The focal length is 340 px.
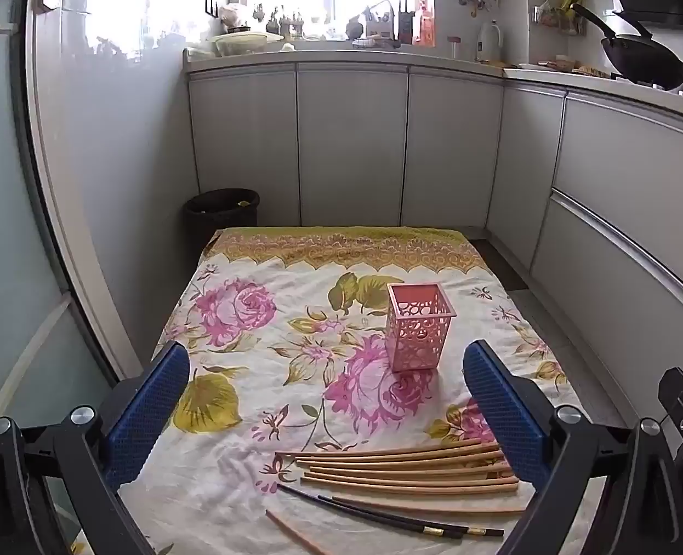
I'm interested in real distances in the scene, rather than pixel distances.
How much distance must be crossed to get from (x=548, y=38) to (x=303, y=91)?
126.0 cm

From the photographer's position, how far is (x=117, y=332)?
0.467 metres

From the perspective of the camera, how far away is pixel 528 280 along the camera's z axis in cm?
114.4

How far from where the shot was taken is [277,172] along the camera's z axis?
120.5cm

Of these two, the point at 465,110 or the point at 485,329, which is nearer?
the point at 485,329

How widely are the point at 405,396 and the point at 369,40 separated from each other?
60.30 inches

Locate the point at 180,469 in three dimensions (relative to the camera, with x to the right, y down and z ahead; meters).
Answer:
(-0.175, 0.218, 0.302)

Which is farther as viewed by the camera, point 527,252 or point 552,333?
point 527,252

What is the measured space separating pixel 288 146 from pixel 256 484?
3.620 ft

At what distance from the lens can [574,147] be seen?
2.492 feet

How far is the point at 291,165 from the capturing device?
119.5cm

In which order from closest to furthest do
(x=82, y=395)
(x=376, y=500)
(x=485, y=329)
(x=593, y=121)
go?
(x=376, y=500)
(x=82, y=395)
(x=485, y=329)
(x=593, y=121)

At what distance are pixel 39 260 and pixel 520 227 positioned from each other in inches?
53.11

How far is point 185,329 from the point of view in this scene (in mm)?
503

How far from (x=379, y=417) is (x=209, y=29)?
5.182 feet

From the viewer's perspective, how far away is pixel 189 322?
20.38 inches

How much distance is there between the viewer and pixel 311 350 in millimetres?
491

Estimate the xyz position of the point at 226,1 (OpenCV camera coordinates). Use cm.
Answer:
(-59.6, -144.1, 125.7)

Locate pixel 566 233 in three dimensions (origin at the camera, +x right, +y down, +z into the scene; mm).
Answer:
(690, -119, 862)

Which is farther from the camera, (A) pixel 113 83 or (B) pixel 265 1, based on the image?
(B) pixel 265 1

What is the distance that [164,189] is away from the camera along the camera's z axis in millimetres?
891

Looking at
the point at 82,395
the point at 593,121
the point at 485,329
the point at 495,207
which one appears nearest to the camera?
the point at 82,395

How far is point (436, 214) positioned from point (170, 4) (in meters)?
1.294
